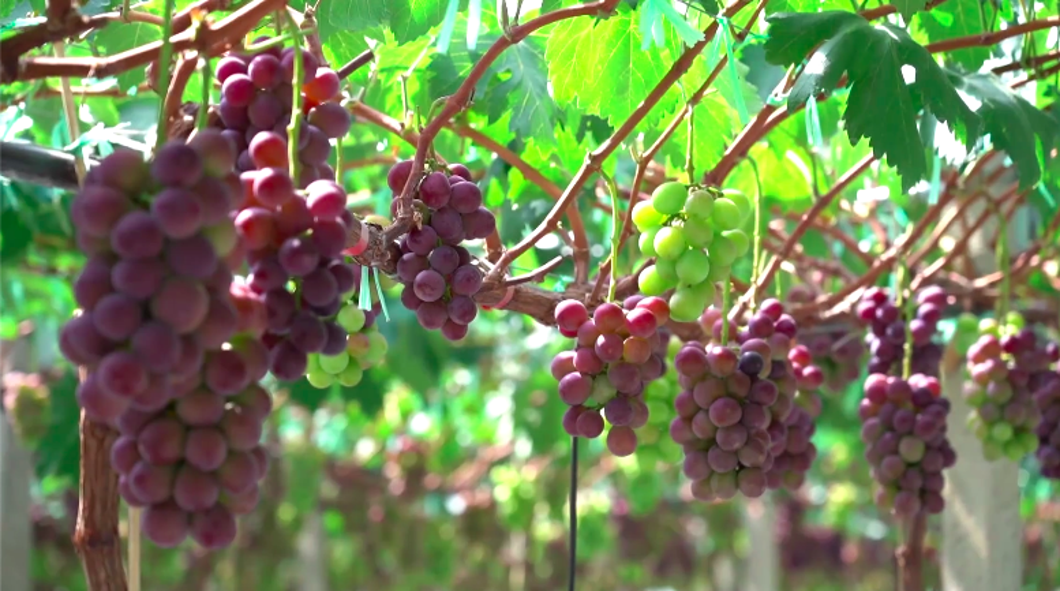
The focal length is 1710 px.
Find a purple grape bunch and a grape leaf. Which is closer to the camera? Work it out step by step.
Purple grape bunch: pixel (171, 339), depth ≈ 81.4 cm
Grape leaf: pixel (869, 82), depth ≈ 124.0 cm
Depths: 81.4 < 124.0
Closer: purple grape bunch
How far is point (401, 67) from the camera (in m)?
1.588
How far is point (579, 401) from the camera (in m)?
1.176
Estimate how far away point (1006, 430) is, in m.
1.634
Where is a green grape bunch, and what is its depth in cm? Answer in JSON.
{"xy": [690, 243], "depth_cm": 118.7}
